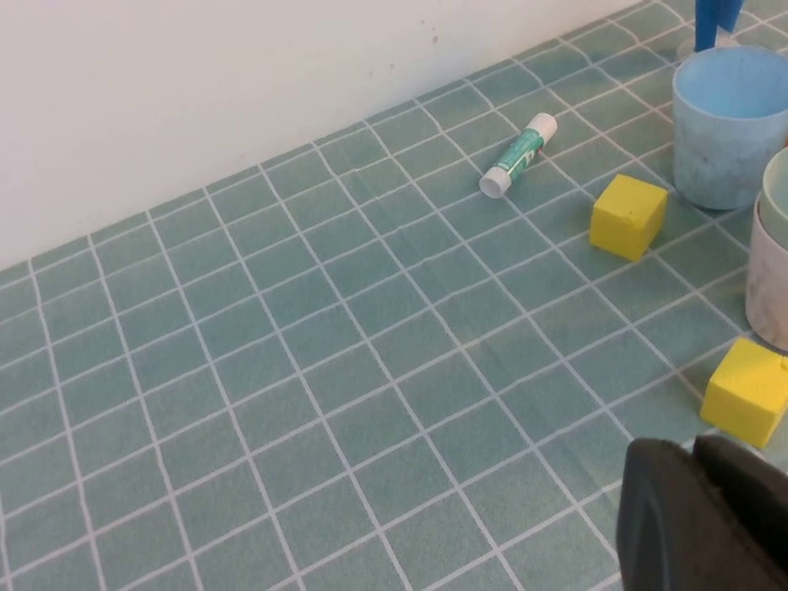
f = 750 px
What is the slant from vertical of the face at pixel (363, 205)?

approximately 90 degrees

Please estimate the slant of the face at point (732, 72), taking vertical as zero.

approximately 28 degrees

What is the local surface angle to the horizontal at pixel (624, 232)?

approximately 89 degrees

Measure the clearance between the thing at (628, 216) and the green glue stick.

approximately 2.9 inches

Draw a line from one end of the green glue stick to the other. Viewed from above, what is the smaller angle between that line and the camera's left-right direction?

approximately 50 degrees

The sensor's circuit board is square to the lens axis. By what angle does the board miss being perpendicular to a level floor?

approximately 48 degrees

